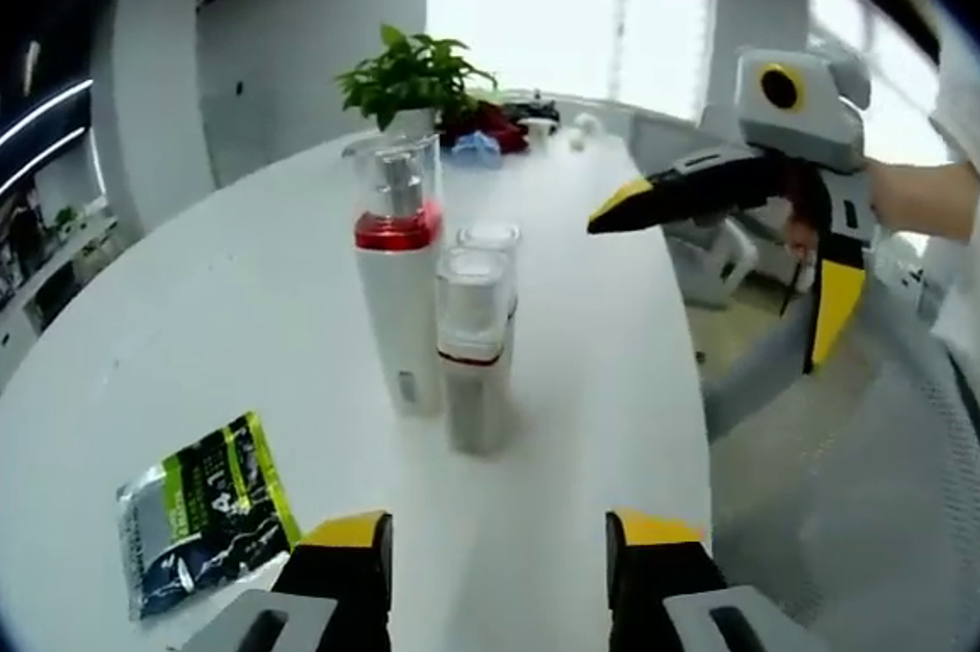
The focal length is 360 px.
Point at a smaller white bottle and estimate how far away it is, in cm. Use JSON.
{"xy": [474, 274], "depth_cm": 13.5}
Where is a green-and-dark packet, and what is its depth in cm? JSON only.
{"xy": [206, 513], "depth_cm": 16.3}
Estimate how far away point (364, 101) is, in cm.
67.8
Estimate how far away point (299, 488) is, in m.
0.189
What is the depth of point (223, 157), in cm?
209.2
